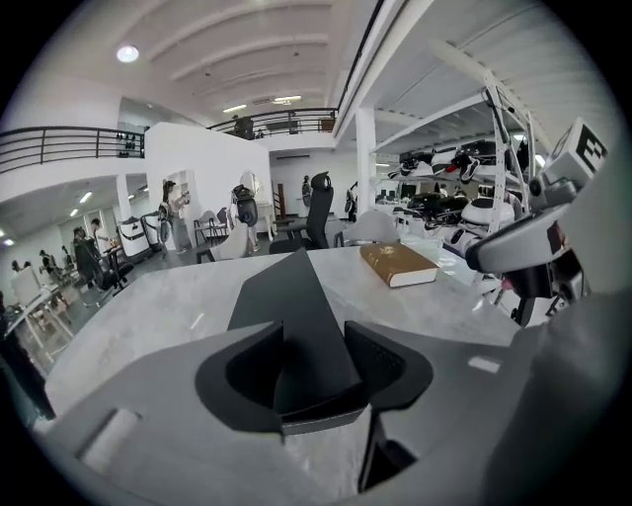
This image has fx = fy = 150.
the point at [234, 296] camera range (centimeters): 36
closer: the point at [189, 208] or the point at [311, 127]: point at [189, 208]
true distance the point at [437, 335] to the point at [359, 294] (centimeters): 19
